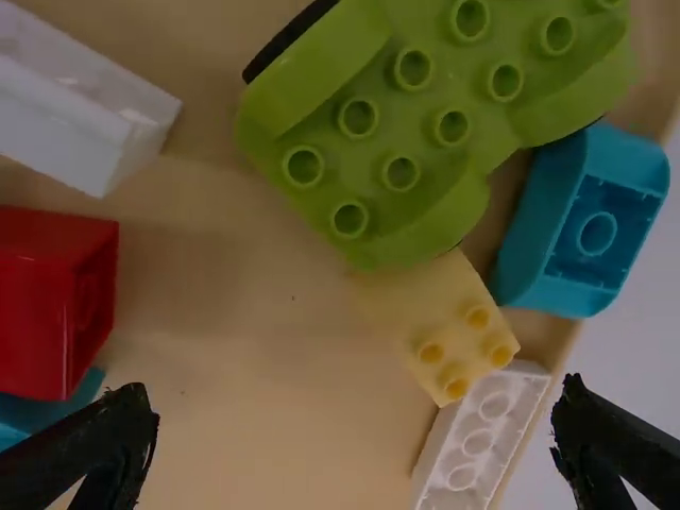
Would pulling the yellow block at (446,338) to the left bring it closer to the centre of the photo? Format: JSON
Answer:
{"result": "yes"}
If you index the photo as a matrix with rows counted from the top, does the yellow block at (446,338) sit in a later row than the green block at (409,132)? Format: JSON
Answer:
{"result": "yes"}
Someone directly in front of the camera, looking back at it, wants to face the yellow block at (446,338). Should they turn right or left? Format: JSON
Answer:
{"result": "left"}
